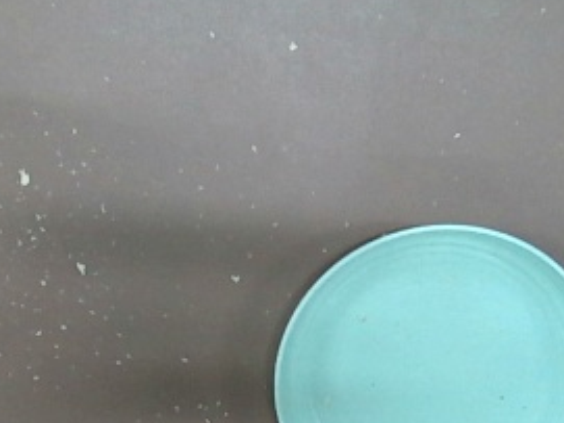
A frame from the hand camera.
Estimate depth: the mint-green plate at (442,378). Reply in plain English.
About 509 millimetres.
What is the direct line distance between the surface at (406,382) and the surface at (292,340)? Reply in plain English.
My estimate is 79 millimetres.
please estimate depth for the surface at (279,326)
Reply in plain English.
Close to 509 millimetres.
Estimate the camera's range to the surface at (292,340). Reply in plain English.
About 494 millimetres from the camera.
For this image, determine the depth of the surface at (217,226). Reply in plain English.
Looks like 500 millimetres.
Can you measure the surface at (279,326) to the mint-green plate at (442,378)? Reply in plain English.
Roughly 107 millimetres.
